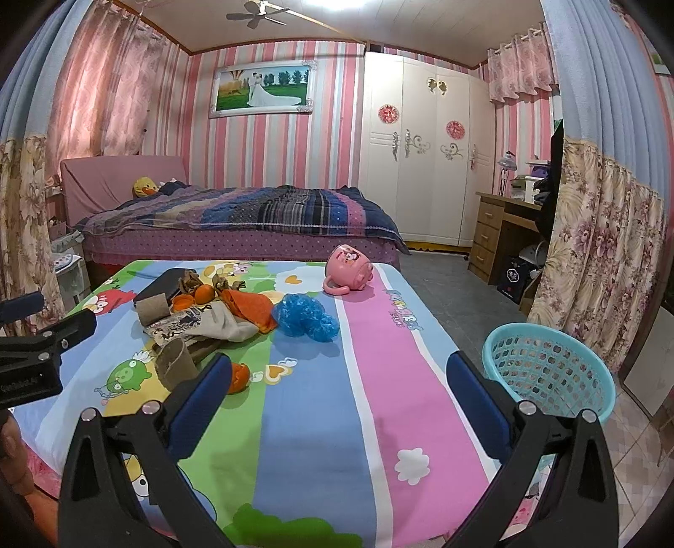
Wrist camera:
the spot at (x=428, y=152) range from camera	2.35 metres
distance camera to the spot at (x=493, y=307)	1.54 metres
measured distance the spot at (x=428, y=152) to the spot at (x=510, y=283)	1.54 metres
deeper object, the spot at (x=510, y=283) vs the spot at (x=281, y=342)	The spot at (x=510, y=283)
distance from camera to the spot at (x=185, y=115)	2.49 metres
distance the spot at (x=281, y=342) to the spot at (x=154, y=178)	2.83 metres
